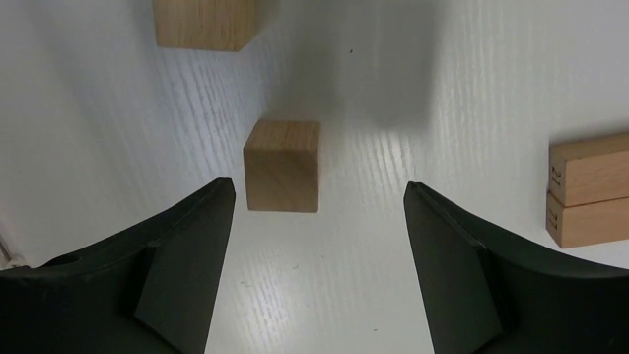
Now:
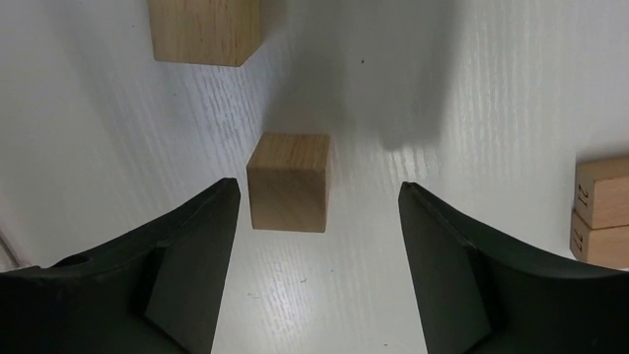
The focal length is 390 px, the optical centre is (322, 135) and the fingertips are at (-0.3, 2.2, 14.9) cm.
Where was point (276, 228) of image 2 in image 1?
[271, 209]
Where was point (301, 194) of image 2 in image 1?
[295, 174]
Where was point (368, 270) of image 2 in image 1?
[358, 254]
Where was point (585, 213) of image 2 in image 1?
[558, 192]
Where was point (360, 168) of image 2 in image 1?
[349, 153]
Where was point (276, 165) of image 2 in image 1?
[271, 147]
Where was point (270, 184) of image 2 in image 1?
[265, 165]
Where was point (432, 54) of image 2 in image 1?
[416, 45]
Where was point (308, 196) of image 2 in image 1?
[301, 176]
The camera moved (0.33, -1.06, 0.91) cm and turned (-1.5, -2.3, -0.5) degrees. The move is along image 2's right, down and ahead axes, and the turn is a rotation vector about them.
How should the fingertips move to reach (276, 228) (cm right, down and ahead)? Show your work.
In image 1: (271, 209)
Lens distortion: small
Corrected for the turn = (271, 209) rotated by (1.5, 2.3, 0.5) degrees = (286, 198)
Shift in y = 198 - 228 = -30 px
Pixels from centre = 198 - 135 = 63 px
Depth = (focal length * move down - pixels from centre * move ahead) / shift = (390 * (-1.06) - 63 * 0.91) / (-30) = (-413.4 - 57.33) / (-30) = -470.73 / (-30) = 15.7 cm
Right of the camera = (x - centre x) * depth / focal length = (276 - 322) * 15.7 / 390 = -1.9 cm
Down from the camera = (y - centre y) * depth / focal length = (228 - 135) * 15.7 / 390 = 3.7 cm
Offset = (right, down, depth) - fingertips = (-1.9, 3.7, 15.7) - (-0.3, 2.2, 14.9) = (-1.6, 1.5, 0.8) cm
Is that point where the fingertips would close? maybe
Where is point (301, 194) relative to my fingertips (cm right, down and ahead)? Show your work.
In image 1: (295, 174)
Lens distortion: small
Corrected for the turn = (295, 174) rotated by (1.5, 2.3, 0.5) degrees = (310, 163)
Shift in y = 163 - 194 = -31 px
Pixels from centre = 163 - 135 = 28 px
Depth = (focal length * move down - pixels from centre * move ahead) / shift = (390 * (-1.06) - 28 * 0.91) / (-31) = (-413.4 - 25.48) / (-31) = -438.88 / (-31) = 14.2 cm
Right of the camera = (x - centre x) * depth / focal length = (301 - 322) * 14.2 / 390 = -0.8 cm
Down from the camera = (y - centre y) * depth / focal length = (194 - 135) * 14.2 / 390 = 2.1 cm
Offset = (right, down, depth) - fingertips = (-0.8, 2.1, 14.2) - (-0.3, 2.2, 14.9) = (-0.5, -0.1, -0.7) cm
Is that point where the fingertips would close? yes
